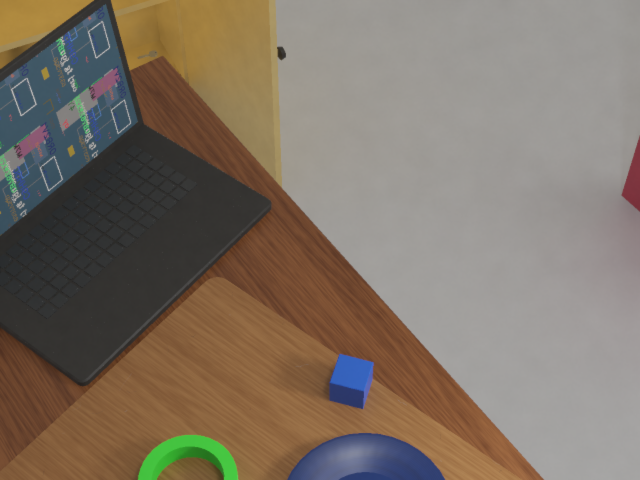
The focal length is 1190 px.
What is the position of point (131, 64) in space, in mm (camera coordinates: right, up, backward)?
(-459, 427, -2899)

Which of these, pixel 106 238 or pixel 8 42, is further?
pixel 8 42

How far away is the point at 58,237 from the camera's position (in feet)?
4.788

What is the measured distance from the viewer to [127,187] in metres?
1.509

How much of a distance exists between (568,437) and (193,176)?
43.01 inches

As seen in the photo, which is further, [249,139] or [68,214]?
[249,139]

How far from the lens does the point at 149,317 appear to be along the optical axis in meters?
1.385

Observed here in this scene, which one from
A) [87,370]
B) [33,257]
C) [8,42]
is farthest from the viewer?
[8,42]

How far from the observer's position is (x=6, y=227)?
1.453 meters

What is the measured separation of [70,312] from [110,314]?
4.7 centimetres

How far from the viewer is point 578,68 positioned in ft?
9.570

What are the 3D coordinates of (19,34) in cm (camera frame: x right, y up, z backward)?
(-64.6, 44.2, -256.3)

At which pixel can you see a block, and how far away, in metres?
(351,381), 1.299 metres

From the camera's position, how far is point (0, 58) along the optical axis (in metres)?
2.775

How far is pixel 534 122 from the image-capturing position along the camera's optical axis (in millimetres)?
2802

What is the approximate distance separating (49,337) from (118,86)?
1.124ft

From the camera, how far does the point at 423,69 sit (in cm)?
291.4

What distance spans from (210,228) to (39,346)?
0.833 ft
